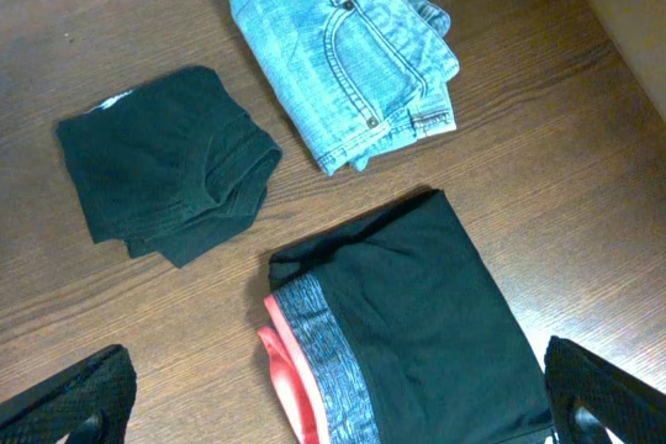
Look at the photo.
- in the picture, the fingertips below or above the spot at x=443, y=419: above
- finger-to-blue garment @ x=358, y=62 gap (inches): 12
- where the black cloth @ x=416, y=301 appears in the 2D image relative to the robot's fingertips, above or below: above
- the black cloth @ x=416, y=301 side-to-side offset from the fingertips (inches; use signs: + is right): 3
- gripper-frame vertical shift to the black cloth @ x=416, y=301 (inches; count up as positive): -5
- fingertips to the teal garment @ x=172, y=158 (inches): 11
